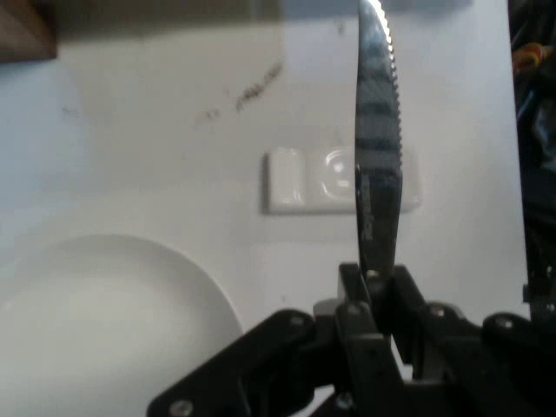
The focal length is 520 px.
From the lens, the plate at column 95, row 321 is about 13.4 in away.
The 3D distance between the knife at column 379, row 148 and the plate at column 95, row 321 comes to 9.6 in.
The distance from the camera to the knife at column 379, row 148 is 6.7 in.
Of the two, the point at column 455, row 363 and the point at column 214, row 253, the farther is the point at column 214, row 253.
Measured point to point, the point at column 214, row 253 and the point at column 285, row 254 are 1.9 in apart.
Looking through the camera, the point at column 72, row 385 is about 13.1 in away.
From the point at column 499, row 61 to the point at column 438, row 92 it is 2.1 in.
